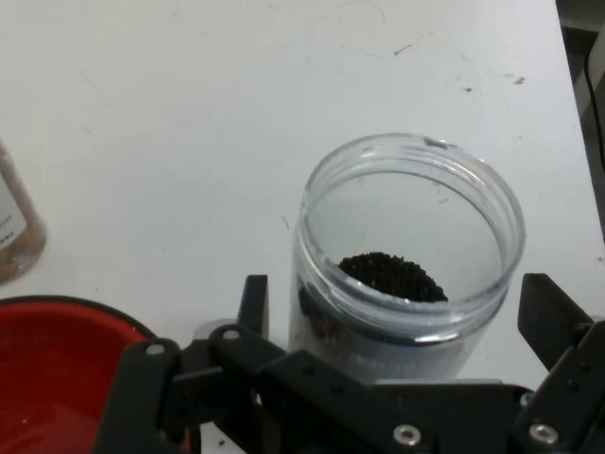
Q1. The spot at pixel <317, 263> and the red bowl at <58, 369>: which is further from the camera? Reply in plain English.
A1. My answer is the red bowl at <58, 369>.

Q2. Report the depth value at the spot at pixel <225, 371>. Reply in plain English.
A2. Around 13.4 cm.

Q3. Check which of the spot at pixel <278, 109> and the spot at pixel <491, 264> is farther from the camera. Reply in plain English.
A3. The spot at pixel <278, 109>, it's more distant.

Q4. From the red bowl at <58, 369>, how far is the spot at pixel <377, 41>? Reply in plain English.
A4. It comes to 37.0 cm.

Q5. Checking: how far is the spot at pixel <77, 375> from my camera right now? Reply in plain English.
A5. Approximately 28.3 cm.

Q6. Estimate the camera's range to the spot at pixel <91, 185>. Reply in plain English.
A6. Maybe 39.0 cm.

